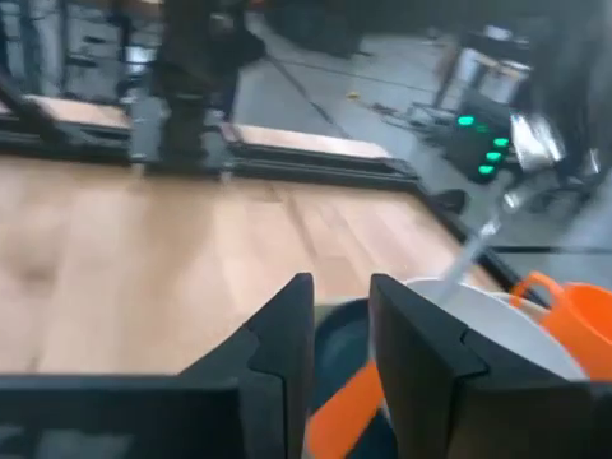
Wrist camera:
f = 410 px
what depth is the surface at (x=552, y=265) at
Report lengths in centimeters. 255.3 centimeters.
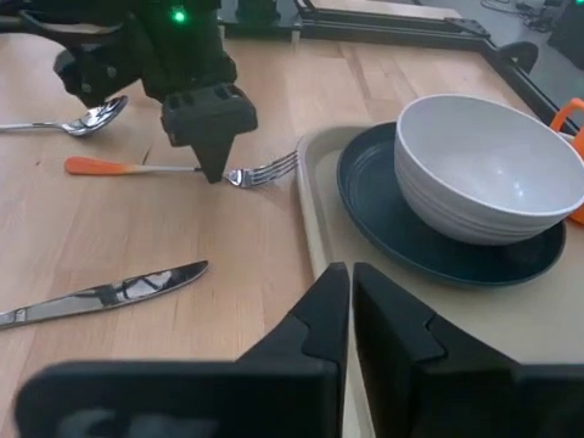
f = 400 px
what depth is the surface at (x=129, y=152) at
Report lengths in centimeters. 37.5 centimeters.
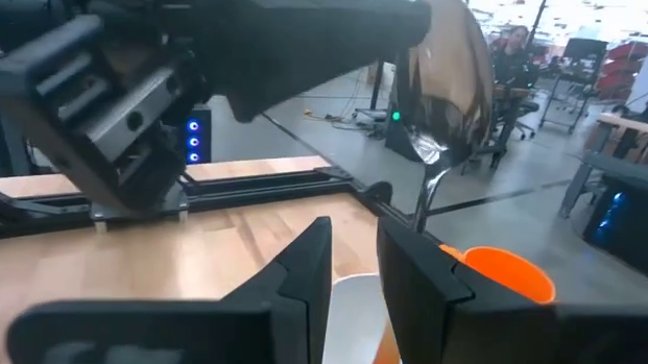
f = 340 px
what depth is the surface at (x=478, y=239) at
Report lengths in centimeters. 228.7 centimeters.
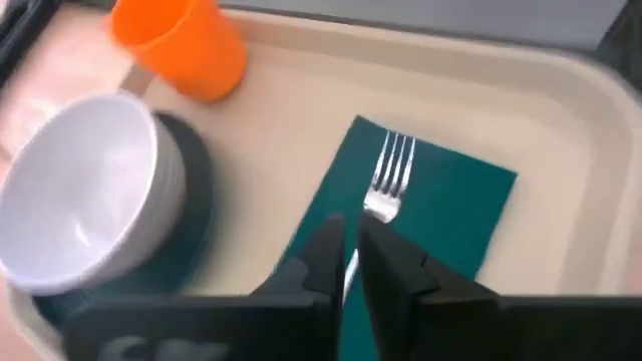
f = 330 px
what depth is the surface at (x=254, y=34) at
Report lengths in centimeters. 32.3 centimeters.
